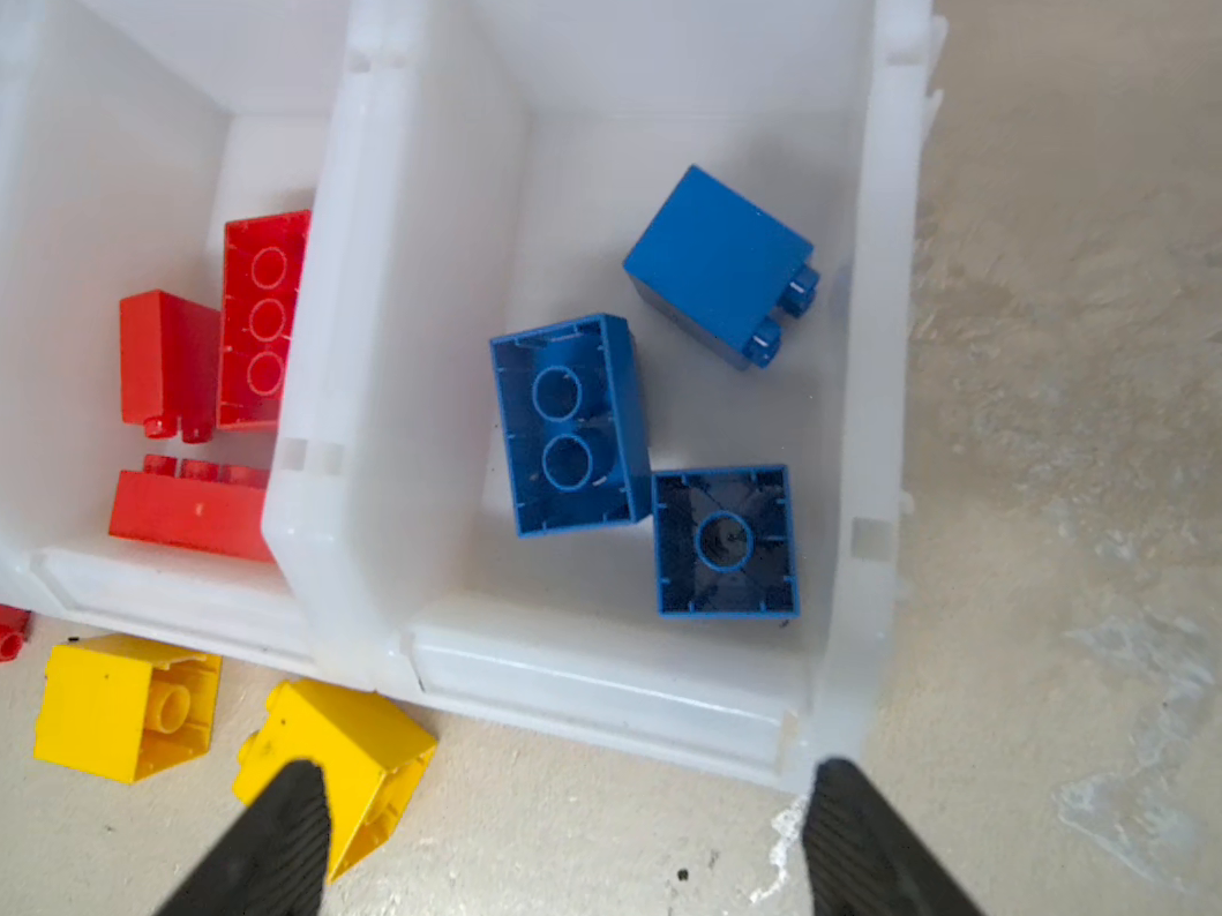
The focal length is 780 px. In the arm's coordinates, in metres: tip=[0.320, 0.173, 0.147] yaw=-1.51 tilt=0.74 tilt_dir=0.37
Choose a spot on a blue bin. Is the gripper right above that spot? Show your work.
Blue bin: at (611, 684)
Spot straight below the gripper: (677, 708)
Error right in the image ≈ -0.016 m
Error up in the image ≈ 0.005 m
Image right, in the arm's axes = (cos(yaw), sin(yaw)) = (cos(-1.51), sin(-1.51)) = (0.061, -0.998)
Image up, in the arm's axes = (-sin(yaw), cos(yaw)) = (0.998, 0.061)
Move = error right × image right + error up × image up = -0.016 × (0.061, -0.998) + 0.005 × (0.998, 0.061) = (0.004, 0.016) m
New position = tip + move = (0.320, 0.173) + (0.004, 0.016) = (0.324, 0.189) m
Length of the move = √(0.004² + 0.016²) = 0.016 m
Lined up (within 0.02 m)? 0.016 < 0.02, so yes
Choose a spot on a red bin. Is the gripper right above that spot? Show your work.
Red bin: at (155, 588)
Spot straight below the gripper: (677, 708)
Error right in the image ≈ -0.149 m
Error up in the image ≈ 0.023 m
Image right, in the arm's axes = (cos(yaw), sin(yaw)) = (cos(-1.51), sin(-1.51)) = (0.061, -0.998)
Image up, in the arm's axes = (-sin(yaw), cos(yaw)) = (0.998, 0.061)
Move = error right × image right + error up × image up = -0.149 × (0.061, -0.998) + 0.023 × (0.998, 0.061) = (0.014, 0.150) m
New position = tip + move = (0.320, 0.173) + (0.014, 0.150) = (0.334, 0.323) m
Length of the move = √(0.014² + 0.150²) = 0.151 m
Lined up (within 0.02 m)? 0.151 ≥ 0.02, so no
